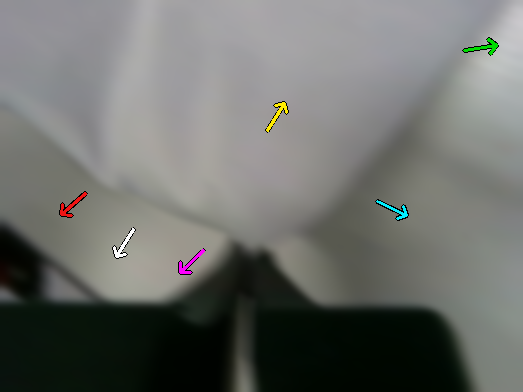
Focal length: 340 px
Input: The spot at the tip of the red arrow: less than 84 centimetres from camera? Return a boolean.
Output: true
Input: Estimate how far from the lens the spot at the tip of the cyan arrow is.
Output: 20.0 centimetres
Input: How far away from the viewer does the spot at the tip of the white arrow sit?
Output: 34.2 centimetres
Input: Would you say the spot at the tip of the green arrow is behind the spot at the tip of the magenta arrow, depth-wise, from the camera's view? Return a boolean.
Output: false
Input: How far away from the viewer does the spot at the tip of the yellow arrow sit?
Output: 17.6 centimetres
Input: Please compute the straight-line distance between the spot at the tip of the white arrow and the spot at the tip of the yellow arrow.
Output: 25.3 centimetres
